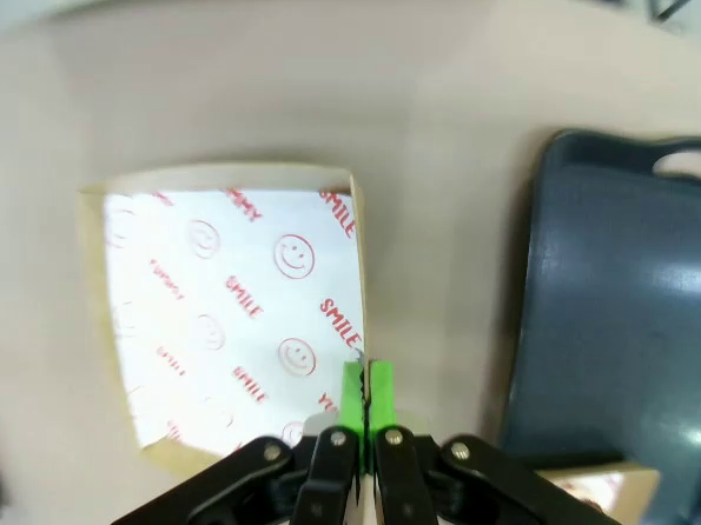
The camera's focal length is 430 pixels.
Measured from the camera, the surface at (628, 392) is 26.4 centimetres away.
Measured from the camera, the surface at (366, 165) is 25.0 centimetres away.
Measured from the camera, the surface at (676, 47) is 22.4 centimetres away.
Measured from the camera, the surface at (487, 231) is 25.5 centimetres away.
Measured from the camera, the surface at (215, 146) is 25.1 centimetres away.
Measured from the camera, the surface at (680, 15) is 21.9 centimetres away.
